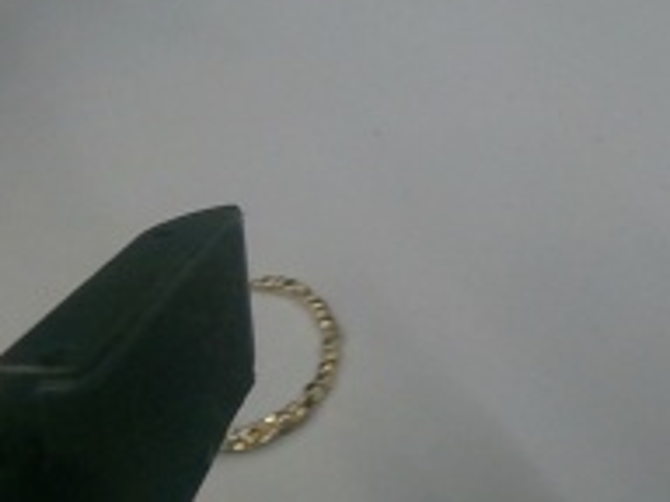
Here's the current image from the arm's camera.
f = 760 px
Give the range difference of the spot at <85, 169> relative to the spot at <657, 305>. Tell me briefly.
=> Around 5.8 cm deeper.
Is the distance from the camera to the spot at <587, 444> greater than the distance to the spot at <246, 61>? Yes or no?
=> no
Measure how far the spot at <657, 305> and the spot at <246, 61> are from each other. Tell me briefly.
=> Roughly 15.3 cm.
Who's farther from the camera here, the spot at <567, 155> or the spot at <465, 22>? Tell me briefly.
=> Looks like the spot at <465, 22>.
camera to the spot at <329, 294> distance pls
Tell me briefly.
=> Around 18.8 cm.
